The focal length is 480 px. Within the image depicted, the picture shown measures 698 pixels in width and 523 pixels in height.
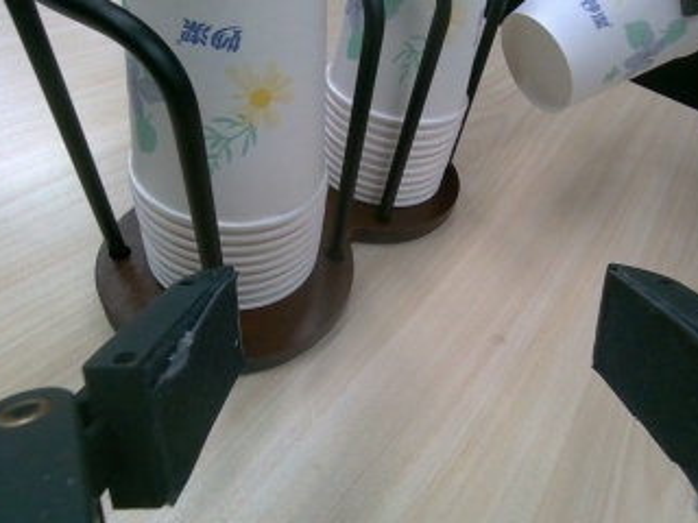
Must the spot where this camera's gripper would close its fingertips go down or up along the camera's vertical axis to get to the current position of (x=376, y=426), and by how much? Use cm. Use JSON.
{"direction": "down", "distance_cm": 5.4}

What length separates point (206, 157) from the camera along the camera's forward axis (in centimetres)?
11.3

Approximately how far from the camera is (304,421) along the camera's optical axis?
175 millimetres

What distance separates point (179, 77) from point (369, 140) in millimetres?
130

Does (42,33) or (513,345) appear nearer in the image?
(42,33)

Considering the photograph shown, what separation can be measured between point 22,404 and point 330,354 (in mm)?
138

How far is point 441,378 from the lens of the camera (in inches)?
7.71

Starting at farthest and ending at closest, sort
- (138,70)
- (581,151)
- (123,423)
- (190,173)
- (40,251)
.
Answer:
(581,151), (40,251), (138,70), (190,173), (123,423)

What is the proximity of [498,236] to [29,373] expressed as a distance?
22.5 cm

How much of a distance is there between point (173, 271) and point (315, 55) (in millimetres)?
94

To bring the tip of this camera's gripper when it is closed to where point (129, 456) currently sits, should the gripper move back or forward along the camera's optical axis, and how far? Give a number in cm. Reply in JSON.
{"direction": "back", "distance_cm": 4.5}

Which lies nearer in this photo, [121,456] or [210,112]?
[121,456]

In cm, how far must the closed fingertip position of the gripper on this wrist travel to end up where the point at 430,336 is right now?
10.2

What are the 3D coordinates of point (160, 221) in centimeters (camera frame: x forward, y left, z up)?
(16.3, 6.3, 1.4)

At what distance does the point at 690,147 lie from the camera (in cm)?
38.5

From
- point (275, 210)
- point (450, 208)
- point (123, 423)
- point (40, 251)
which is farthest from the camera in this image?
point (450, 208)

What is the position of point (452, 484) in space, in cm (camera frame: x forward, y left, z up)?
(16.6, -3.7, -8.0)

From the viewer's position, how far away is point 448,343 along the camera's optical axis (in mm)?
209

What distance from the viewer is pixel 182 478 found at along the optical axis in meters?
0.073

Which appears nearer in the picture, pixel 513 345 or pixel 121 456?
pixel 121 456

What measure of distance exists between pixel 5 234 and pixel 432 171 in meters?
0.198

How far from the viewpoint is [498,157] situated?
12.72 inches

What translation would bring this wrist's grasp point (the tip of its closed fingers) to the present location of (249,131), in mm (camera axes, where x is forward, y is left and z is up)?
(25, 44, 45)

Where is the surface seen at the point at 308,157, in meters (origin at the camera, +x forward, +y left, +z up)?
(0.159, 0.013, 0.035)

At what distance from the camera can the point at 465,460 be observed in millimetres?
173

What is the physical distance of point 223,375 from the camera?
9.2 cm

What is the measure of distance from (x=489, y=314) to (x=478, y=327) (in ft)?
0.036
